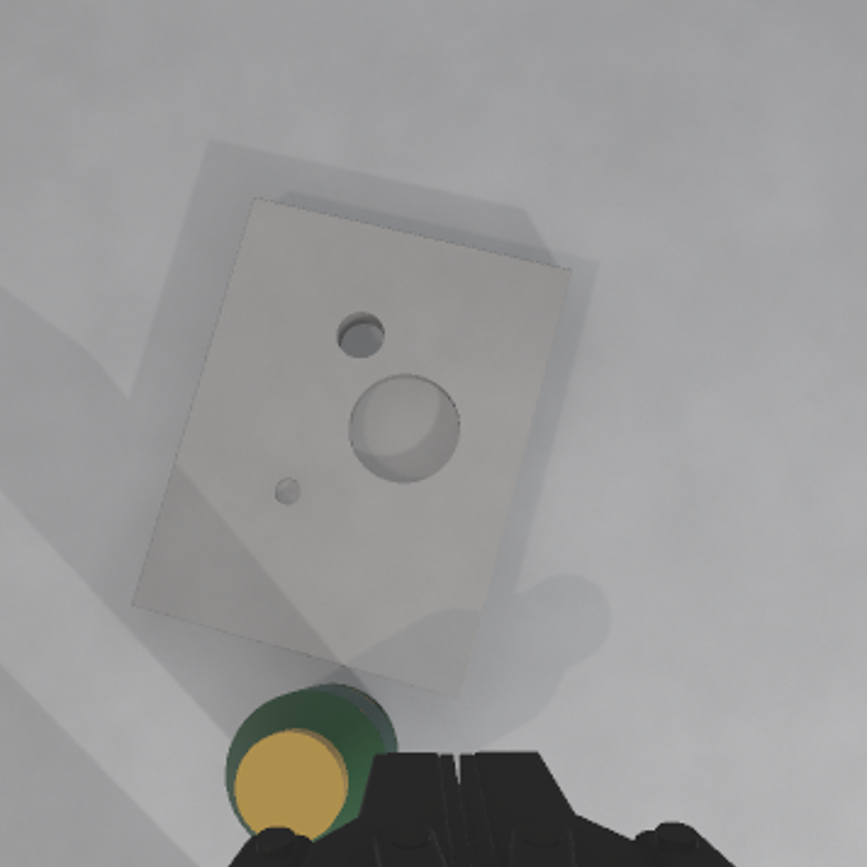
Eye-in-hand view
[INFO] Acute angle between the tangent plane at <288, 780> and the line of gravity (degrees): 90 deg
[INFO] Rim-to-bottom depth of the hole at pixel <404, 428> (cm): 0.6 centimeters
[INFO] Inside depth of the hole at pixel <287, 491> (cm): 0.3 centimeters
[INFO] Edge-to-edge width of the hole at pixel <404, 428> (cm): 4.1 centimeters
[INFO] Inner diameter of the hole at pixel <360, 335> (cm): 1.8 centimeters
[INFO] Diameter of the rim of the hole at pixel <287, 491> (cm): 1.0 centimeters
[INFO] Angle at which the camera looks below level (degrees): 78 deg
